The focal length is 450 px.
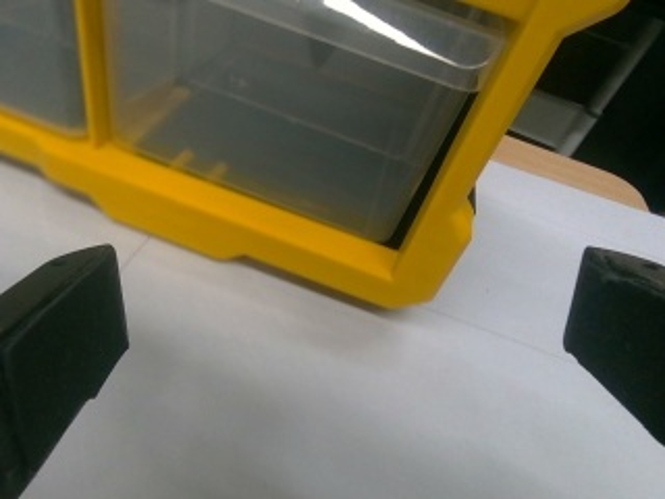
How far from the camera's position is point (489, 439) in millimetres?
152

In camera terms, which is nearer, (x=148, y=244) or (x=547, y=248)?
(x=148, y=244)

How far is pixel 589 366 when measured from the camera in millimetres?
88

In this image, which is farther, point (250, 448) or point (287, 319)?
point (287, 319)

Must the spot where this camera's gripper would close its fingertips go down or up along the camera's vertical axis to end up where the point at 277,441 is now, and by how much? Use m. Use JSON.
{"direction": "down", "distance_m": 0.050}

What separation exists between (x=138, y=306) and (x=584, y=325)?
13.1 cm

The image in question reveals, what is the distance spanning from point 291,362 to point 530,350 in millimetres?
98

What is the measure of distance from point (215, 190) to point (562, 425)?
0.150m

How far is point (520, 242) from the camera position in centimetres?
23.7

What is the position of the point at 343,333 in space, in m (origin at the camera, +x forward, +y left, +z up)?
(0.166, -0.004, -0.031)

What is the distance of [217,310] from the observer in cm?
15.9

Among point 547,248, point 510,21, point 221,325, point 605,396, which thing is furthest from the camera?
point 547,248

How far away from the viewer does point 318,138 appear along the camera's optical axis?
144 millimetres

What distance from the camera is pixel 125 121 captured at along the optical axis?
0.158 meters

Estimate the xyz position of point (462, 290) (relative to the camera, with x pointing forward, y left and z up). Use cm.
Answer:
(19.9, -5.6, -1.8)

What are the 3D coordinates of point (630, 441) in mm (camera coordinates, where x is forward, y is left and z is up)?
(166, -106, -68)

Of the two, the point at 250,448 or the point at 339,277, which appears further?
the point at 339,277

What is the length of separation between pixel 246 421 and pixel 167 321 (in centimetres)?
4.4

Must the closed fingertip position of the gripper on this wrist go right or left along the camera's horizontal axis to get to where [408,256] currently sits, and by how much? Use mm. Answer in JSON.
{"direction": "right", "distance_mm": 22}

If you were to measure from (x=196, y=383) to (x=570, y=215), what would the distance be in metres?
0.232

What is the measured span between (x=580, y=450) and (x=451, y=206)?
0.097 metres

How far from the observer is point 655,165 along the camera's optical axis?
1.286m

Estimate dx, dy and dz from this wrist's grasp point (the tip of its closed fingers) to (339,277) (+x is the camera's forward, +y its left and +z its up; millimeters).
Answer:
(49, 0, -4)

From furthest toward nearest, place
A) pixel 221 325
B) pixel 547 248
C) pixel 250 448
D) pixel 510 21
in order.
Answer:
pixel 547 248
pixel 221 325
pixel 250 448
pixel 510 21

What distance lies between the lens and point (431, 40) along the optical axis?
0.362ft

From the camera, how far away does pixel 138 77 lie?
14.5 centimetres

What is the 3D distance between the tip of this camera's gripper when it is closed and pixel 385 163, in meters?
0.048
